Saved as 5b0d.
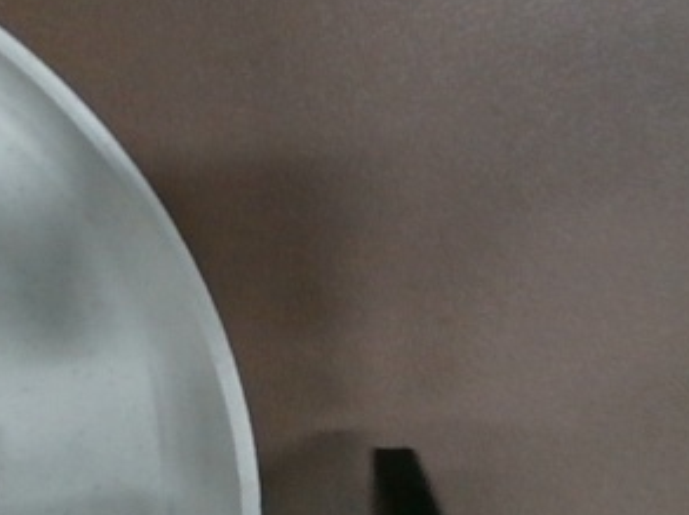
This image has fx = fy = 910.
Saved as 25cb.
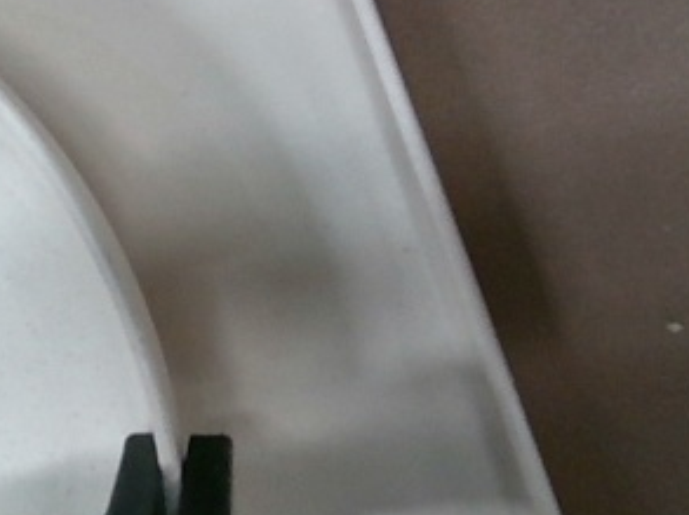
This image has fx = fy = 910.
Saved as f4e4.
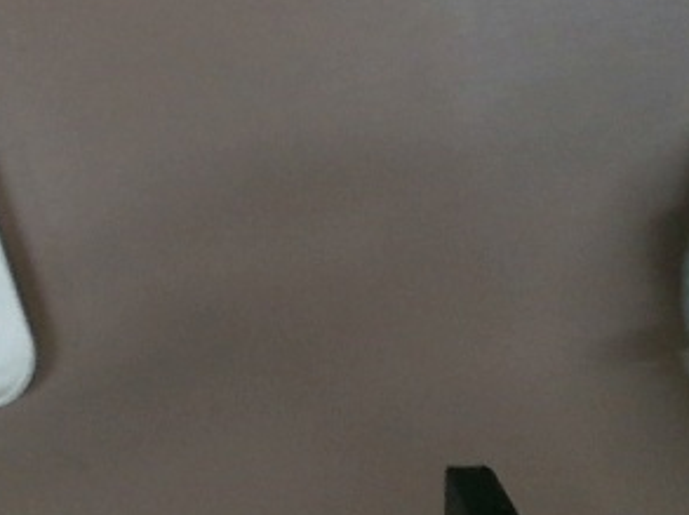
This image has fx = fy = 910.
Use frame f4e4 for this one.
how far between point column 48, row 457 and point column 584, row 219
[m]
Around 0.335 m.
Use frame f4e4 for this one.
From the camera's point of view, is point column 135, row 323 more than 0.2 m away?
Yes
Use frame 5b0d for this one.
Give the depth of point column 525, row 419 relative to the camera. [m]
Maybe 0.169 m.
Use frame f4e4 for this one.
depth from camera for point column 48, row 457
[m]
About 0.542 m.
